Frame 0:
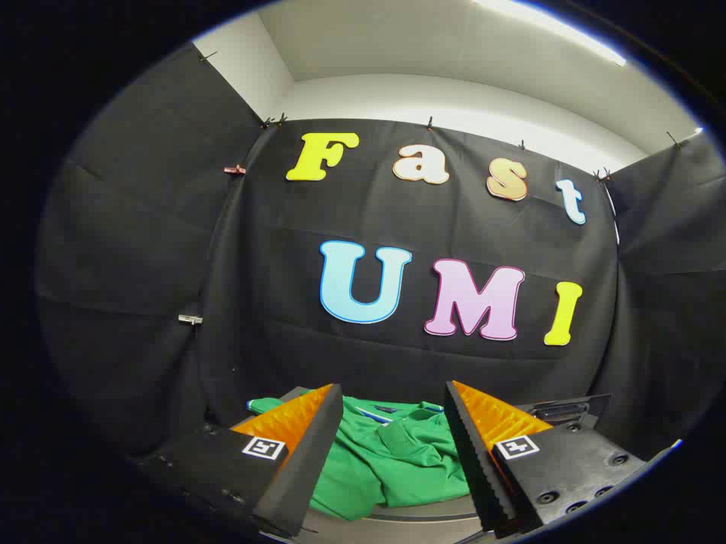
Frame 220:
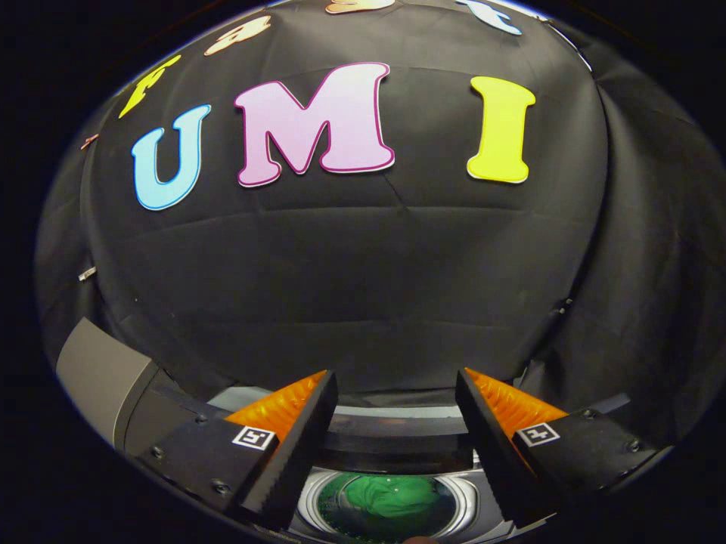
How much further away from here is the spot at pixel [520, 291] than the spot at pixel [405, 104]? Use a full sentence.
The additional distance from the camera to the spot at pixel [520, 291], beyond the spot at pixel [405, 104], is 189 millimetres.
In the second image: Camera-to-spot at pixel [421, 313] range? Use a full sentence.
The distance between the lens and the spot at pixel [421, 313] is 615 millimetres.
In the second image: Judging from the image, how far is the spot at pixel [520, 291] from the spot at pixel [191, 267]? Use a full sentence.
The segment joining the spot at pixel [520, 291] and the spot at pixel [191, 267] has a length of 977 millimetres.
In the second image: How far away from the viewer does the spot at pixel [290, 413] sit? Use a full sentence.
The estimated depth of the spot at pixel [290, 413] from the camera is 97 millimetres.
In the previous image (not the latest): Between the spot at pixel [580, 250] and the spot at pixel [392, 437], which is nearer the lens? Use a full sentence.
When the spot at pixel [392, 437] and the spot at pixel [580, 250] are compared by distance to the camera, the closer is the spot at pixel [392, 437].
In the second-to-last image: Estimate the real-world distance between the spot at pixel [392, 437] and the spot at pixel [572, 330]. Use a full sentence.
The actual distance between the spot at pixel [392, 437] and the spot at pixel [572, 330] is close to 1006 millimetres.
